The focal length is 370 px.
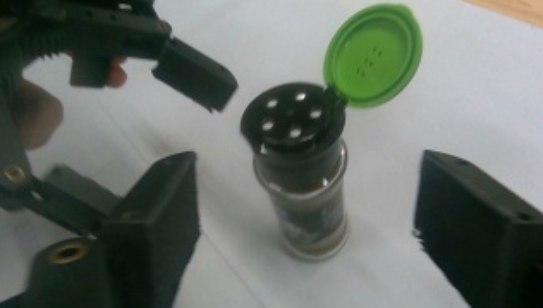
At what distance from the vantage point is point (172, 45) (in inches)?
7.50

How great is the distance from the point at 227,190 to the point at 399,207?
0.112 meters

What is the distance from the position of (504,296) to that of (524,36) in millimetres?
294

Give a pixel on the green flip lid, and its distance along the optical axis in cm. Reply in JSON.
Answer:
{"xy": [373, 55], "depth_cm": 14.4}

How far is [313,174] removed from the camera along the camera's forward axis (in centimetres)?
14.6

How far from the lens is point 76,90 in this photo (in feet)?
1.150

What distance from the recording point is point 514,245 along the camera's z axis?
0.224 feet

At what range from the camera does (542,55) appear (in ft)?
0.911

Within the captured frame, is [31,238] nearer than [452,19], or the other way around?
[31,238]

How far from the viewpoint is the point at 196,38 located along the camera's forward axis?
0.367 metres

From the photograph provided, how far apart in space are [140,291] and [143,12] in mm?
157

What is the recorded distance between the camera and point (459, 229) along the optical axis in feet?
0.271

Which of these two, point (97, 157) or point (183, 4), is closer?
point (97, 157)

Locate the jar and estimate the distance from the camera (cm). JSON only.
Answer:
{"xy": [301, 183], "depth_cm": 15.0}

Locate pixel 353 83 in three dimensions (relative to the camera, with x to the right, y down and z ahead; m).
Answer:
(0.032, -0.028, 0.147)

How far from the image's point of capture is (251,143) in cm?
14.4

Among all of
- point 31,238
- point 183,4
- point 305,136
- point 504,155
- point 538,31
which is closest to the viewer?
point 305,136

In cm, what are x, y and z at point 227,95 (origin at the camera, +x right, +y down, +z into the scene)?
(-2.3, -3.1, 20.1)
